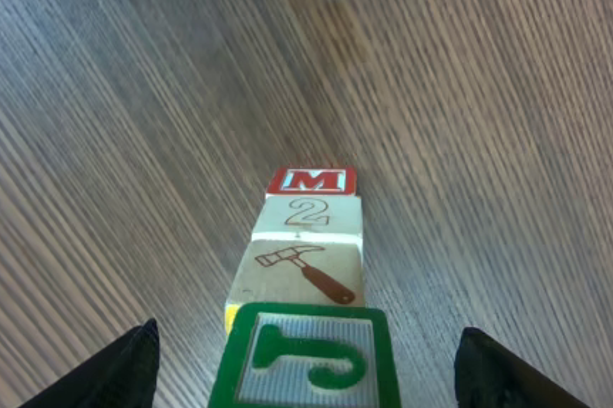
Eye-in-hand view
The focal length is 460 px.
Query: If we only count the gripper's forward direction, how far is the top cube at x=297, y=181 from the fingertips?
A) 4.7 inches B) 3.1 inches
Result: B) 3.1 inches
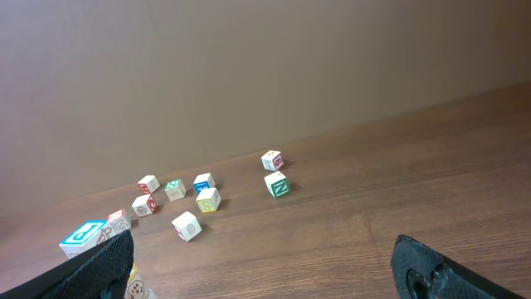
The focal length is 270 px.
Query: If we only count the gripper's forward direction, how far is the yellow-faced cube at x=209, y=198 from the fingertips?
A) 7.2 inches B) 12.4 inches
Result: B) 12.4 inches
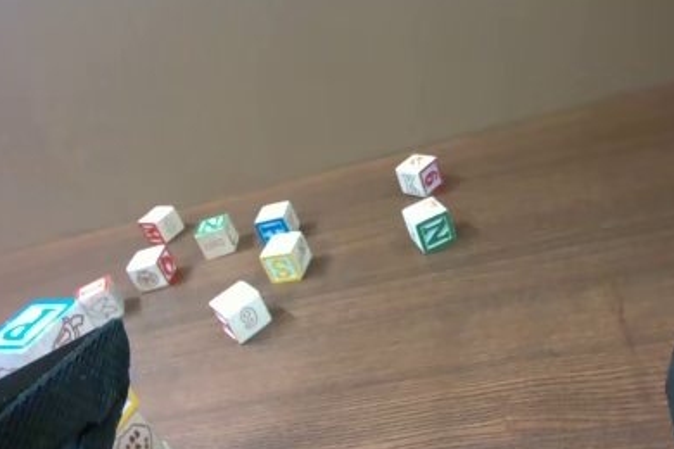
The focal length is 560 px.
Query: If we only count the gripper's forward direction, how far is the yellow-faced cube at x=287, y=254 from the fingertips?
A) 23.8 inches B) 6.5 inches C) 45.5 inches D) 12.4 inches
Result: D) 12.4 inches
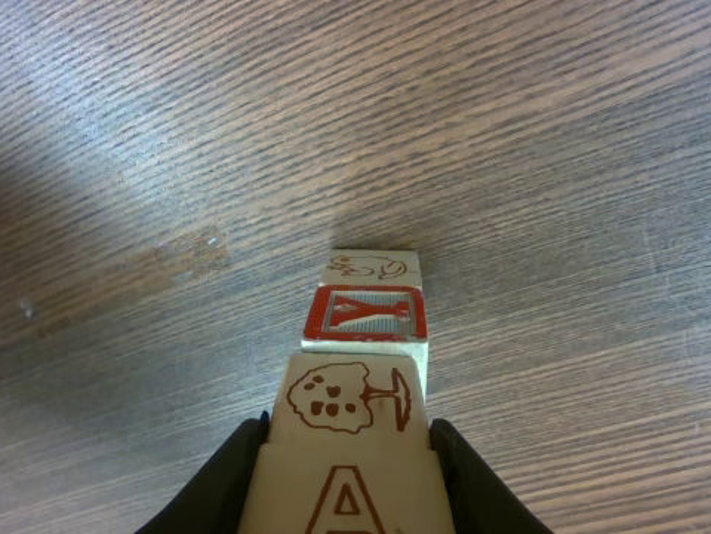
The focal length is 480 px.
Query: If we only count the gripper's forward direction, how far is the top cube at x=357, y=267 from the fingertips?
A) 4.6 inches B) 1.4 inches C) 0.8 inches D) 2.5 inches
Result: D) 2.5 inches
